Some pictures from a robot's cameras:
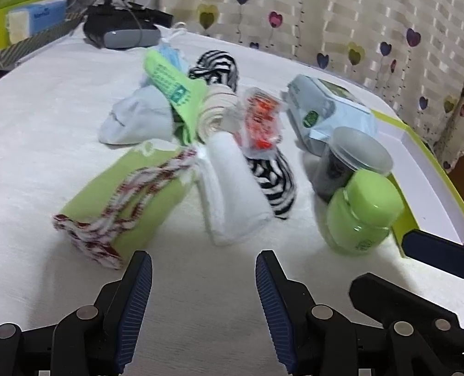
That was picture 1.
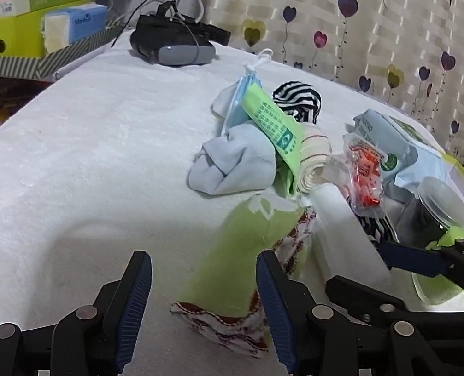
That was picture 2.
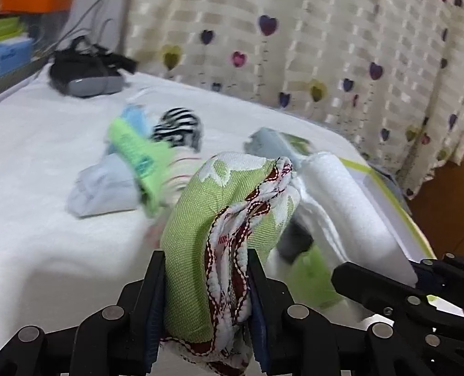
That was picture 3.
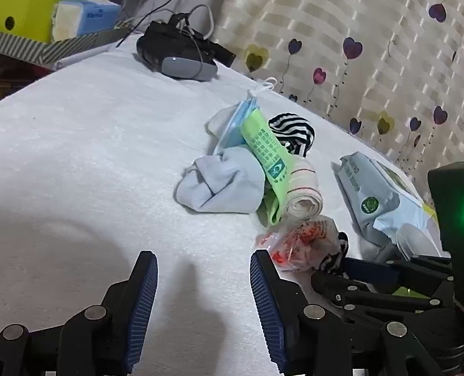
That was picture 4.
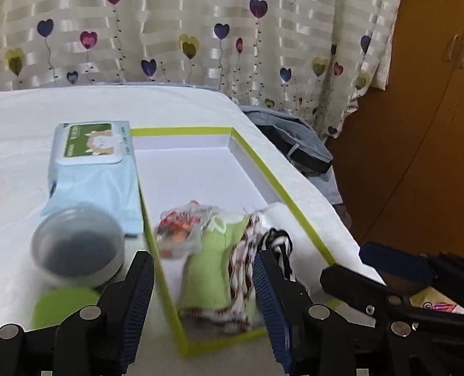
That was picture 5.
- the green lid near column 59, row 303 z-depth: 5.3 inches.
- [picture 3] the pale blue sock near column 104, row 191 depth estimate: 9.1 inches.
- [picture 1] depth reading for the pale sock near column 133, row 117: 9.0 inches.
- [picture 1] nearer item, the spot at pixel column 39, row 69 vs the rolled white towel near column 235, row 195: The rolled white towel near column 235, row 195.
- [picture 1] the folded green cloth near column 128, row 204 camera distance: 6.5 inches.
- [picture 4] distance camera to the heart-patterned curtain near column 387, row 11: 23.5 inches.
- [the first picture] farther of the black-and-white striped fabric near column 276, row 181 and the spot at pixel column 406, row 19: The spot at pixel column 406, row 19.
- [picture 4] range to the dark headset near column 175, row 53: 16.2 inches.
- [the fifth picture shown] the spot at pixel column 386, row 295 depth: 4.8 inches.
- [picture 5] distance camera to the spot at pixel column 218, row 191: 13.5 inches.
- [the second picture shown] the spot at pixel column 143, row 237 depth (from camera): 7.3 inches.
